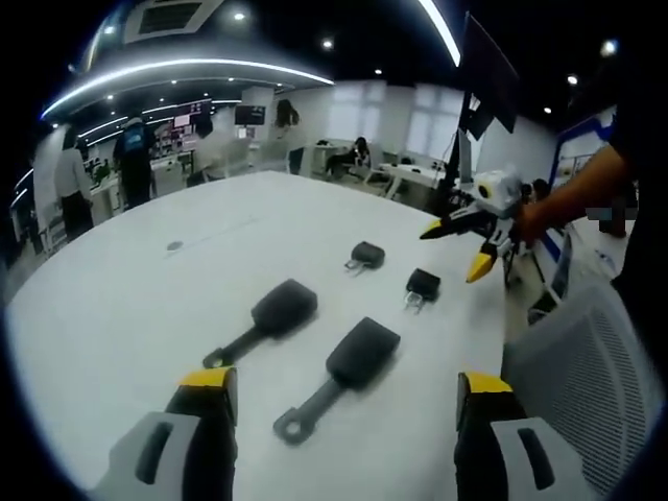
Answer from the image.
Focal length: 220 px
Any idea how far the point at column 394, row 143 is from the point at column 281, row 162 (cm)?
254
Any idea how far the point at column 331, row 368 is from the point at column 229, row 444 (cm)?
16
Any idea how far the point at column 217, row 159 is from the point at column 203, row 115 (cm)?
100
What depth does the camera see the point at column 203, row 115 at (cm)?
216
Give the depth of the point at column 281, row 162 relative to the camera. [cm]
333
